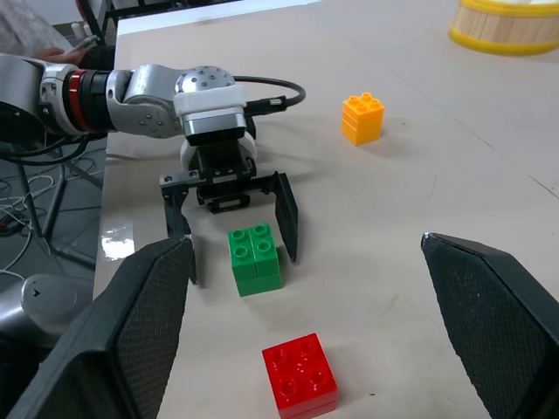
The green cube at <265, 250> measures 0.014 m across.
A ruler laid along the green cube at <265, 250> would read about 0.035 m.
